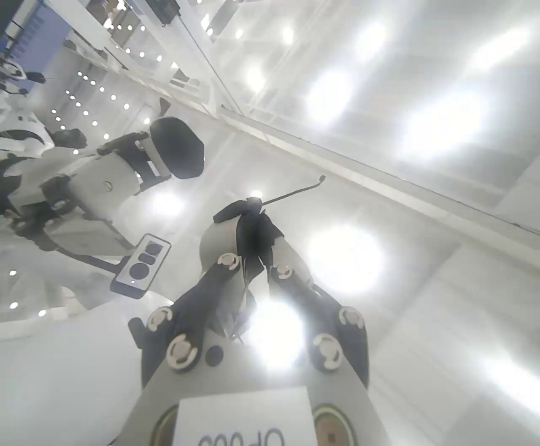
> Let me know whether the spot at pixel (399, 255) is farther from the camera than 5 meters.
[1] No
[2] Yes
[1] No
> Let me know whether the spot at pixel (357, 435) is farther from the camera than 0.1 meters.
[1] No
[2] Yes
[1] No
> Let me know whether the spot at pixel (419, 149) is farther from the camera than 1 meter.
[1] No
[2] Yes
[2] Yes
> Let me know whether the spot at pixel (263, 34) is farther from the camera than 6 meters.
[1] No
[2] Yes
[1] No
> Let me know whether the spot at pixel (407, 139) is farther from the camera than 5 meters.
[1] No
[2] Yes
[1] No
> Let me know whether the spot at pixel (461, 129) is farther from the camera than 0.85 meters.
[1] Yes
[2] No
[1] Yes
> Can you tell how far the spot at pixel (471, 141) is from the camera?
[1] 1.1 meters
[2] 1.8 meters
[2] 1.8 meters
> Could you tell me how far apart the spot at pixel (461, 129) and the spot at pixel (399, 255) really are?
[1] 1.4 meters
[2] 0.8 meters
[1] 1.4 meters
